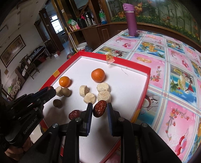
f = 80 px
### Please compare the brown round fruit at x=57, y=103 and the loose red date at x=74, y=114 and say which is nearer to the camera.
the loose red date

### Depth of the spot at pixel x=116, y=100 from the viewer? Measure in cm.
around 15.0 cm

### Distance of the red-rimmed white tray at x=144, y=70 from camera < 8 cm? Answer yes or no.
no

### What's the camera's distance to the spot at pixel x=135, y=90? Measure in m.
around 0.154 m

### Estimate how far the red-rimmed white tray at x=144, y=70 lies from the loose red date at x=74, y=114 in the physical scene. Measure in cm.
around 18.5 cm

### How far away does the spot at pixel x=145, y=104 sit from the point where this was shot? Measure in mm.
around 133 mm

